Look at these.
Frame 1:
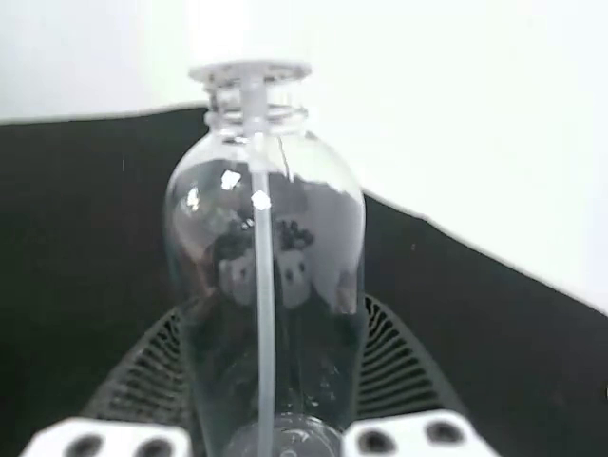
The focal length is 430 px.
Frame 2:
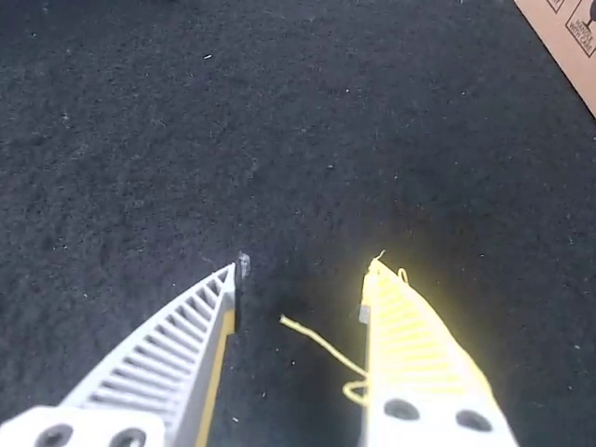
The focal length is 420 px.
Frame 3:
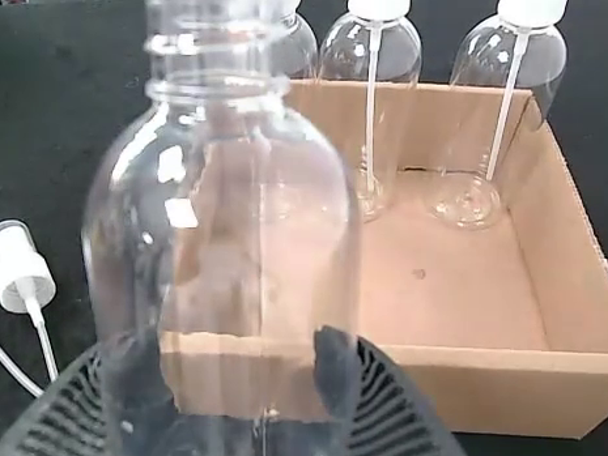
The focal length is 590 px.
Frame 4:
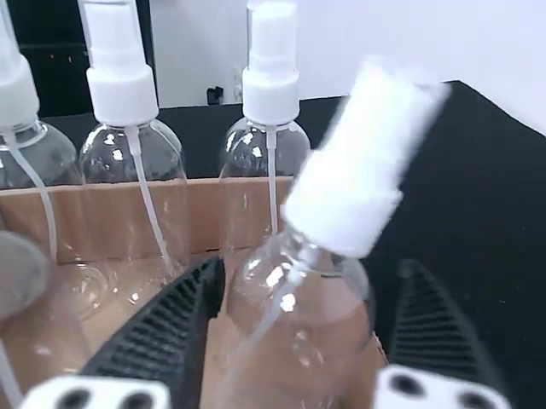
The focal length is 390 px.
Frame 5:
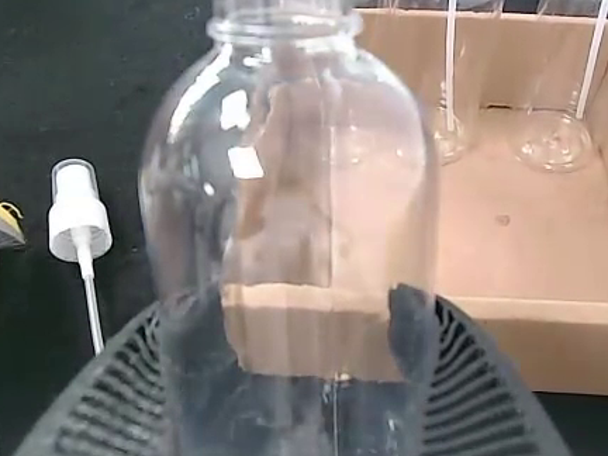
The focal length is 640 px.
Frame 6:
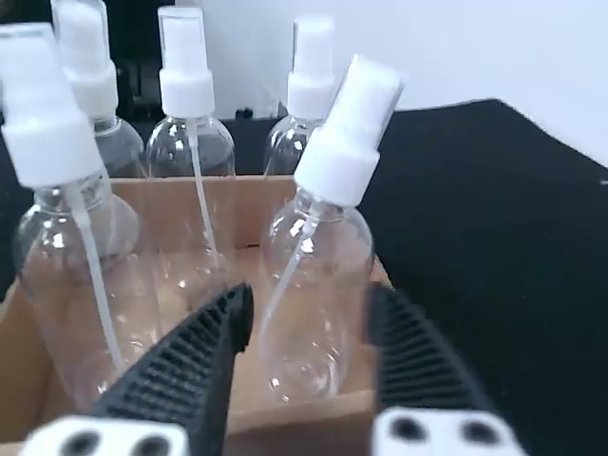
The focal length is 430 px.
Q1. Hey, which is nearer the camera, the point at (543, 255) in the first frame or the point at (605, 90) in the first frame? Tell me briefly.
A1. The point at (605, 90) in the first frame is nearer the lens.

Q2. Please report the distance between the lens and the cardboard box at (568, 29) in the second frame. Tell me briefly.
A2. I'd say 189 mm.

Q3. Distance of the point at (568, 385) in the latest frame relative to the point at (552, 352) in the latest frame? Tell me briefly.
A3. About 23 mm apart.

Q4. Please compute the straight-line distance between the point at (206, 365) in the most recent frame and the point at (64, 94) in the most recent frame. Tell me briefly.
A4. approx 81 mm

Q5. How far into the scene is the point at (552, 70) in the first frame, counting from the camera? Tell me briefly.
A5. Its depth is about 300 mm.

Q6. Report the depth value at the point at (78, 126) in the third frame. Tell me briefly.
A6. 301 mm.

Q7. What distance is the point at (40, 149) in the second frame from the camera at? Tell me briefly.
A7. Approximately 191 mm.

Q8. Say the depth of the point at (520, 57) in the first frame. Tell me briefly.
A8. 309 mm.

